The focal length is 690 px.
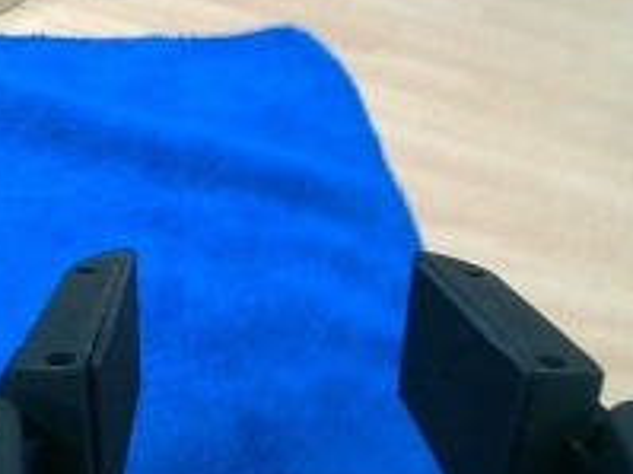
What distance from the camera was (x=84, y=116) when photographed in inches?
8.77

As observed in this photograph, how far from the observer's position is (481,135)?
26.7cm

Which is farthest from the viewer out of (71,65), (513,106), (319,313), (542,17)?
(542,17)

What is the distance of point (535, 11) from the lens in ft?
1.153

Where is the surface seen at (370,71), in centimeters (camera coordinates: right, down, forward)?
(2.0, -6.5, 28.5)

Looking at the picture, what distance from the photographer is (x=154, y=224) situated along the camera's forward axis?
0.198 m

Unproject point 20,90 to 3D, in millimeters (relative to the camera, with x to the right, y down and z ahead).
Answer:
(-100, -50, 226)

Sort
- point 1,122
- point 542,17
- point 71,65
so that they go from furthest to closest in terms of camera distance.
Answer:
1. point 542,17
2. point 71,65
3. point 1,122

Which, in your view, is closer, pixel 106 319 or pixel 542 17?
pixel 106 319

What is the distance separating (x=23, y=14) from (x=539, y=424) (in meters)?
0.265

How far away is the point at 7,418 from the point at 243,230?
5.48 inches

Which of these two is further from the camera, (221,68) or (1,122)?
(221,68)

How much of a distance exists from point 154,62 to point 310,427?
160mm

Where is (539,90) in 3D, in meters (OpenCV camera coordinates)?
(0.087, -0.058, 0.297)

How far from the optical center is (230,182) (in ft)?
0.709

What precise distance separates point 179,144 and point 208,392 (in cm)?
9.1

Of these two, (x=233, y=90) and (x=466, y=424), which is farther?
(x=233, y=90)

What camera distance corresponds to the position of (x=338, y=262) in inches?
7.94

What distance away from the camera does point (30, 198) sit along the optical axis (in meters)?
0.196

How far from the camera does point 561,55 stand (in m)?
0.323

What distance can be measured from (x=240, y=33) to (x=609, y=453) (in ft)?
0.819

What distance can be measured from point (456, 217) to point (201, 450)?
0.117m

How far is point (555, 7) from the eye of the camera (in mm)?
359
